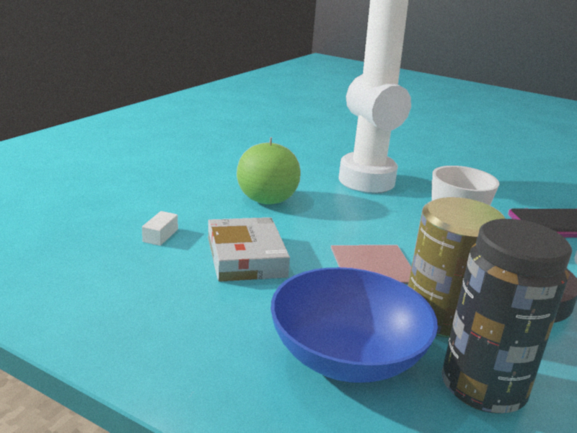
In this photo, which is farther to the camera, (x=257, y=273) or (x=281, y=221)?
(x=281, y=221)

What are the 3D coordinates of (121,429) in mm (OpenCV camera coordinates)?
(-122, 156, 440)

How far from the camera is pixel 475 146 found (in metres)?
1.045

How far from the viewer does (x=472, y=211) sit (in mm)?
525

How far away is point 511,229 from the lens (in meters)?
0.433

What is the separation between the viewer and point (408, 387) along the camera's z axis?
478 mm

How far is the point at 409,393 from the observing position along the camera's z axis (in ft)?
1.547

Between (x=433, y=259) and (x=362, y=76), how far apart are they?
1.221 feet

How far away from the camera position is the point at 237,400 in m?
0.450

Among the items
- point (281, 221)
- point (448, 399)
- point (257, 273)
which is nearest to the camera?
point (448, 399)

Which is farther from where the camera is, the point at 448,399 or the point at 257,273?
the point at 257,273

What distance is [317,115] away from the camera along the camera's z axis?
114.8 centimetres

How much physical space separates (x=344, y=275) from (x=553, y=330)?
0.205 metres

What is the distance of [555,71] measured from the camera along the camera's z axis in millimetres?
1415

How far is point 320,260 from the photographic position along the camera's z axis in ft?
2.127

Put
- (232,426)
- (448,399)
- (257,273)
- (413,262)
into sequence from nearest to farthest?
(232,426) < (448,399) < (413,262) < (257,273)

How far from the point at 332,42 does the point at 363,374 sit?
137.2 cm

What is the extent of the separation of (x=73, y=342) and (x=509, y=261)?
0.348 meters

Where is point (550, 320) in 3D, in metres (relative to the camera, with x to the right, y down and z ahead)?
(0.185, 0.074, 0.423)

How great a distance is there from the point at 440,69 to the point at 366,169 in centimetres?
85.3

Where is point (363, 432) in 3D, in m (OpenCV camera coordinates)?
(0.054, 0.155, 0.431)

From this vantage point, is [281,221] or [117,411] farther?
[281,221]

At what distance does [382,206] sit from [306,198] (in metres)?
0.101
